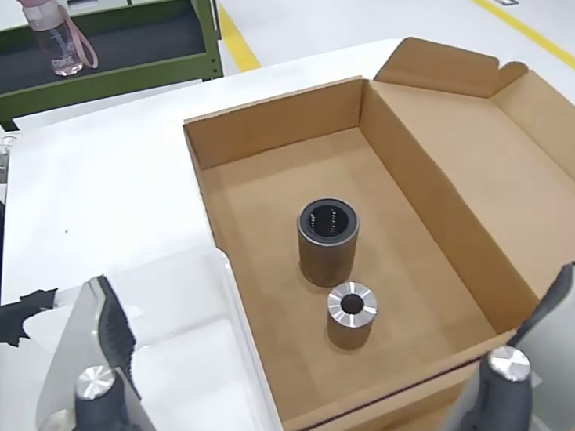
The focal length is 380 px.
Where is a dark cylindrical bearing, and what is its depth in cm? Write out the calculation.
Pixel: (329, 223)
Edge pixels: (328, 198), (328, 287)
Size in the image = 287 - 198 = 89 px
Actual size ≈ 8.0 cm
Distance = focal length × actual size / size in the image = 380 × 8.0 / 89 = 34.2 cm
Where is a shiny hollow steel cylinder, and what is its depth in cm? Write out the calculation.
Pixel: (350, 301)
Edge pixels: (352, 281), (352, 349)
Size in the image = 349 - 281 = 68 px
Actual size ≈ 5.6 cm
Distance = focal length × actual size / size in the image = 380 × 5.6 / 68 = 31.3 cm
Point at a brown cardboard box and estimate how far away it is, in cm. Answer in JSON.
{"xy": [475, 180], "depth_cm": 34.4}
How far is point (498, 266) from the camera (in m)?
0.300
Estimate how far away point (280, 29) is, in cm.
176.3
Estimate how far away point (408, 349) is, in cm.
31.7
